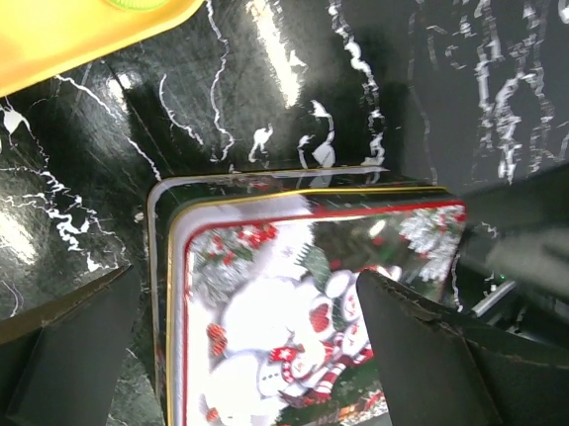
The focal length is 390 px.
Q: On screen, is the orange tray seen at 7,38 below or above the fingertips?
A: In the image, the orange tray seen at 7,38 is above the fingertips.
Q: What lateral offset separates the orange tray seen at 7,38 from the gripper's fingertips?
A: Best guess: 0.100 m to the left.
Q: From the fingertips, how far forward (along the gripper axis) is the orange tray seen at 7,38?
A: The orange tray seen at 7,38 is 0.077 m ahead.
